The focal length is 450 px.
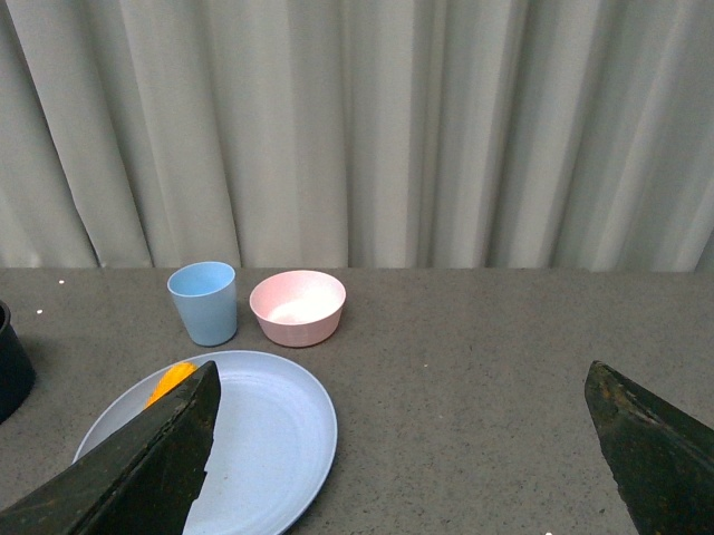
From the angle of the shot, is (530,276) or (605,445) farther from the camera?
(530,276)

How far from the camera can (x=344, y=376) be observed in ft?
1.630

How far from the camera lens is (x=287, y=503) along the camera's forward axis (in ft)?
1.174

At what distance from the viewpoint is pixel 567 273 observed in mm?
693

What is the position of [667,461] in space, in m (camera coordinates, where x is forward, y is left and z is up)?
(0.076, -0.054, -0.033)

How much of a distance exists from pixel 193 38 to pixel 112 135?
0.606ft

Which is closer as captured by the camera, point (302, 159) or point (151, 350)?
point (151, 350)

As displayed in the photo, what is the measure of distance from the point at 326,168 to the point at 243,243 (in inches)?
7.28

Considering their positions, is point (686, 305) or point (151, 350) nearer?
point (151, 350)

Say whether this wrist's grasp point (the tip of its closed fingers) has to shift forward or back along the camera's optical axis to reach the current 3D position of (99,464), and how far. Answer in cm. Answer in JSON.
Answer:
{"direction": "back", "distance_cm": 3.3}

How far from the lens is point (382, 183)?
25.52 inches

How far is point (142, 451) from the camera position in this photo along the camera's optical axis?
70mm

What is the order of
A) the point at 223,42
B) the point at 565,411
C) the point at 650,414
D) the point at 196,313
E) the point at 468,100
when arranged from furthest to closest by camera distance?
the point at 468,100, the point at 223,42, the point at 196,313, the point at 565,411, the point at 650,414

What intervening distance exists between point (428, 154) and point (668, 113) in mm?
318

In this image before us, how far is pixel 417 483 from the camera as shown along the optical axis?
1.250ft

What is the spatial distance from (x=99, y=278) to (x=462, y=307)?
1.825ft

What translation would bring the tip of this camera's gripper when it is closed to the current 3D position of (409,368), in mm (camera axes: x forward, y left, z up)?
(405, -52, -86)

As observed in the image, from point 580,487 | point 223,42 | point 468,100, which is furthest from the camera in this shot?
point 468,100

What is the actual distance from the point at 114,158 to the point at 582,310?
0.687m

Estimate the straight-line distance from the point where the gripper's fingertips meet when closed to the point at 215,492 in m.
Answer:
0.344

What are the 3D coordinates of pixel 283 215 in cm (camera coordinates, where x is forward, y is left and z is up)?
(66.4, 11.0, 8.6)

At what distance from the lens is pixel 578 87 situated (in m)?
0.572

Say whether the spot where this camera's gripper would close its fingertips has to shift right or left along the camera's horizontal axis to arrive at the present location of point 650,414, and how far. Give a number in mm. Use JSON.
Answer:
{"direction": "right", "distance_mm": 45}

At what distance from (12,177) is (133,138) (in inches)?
7.27

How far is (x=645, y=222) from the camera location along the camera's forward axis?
67.9 centimetres

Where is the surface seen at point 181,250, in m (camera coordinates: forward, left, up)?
(0.683, 0.271, 0.035)

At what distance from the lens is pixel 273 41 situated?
0.537 metres
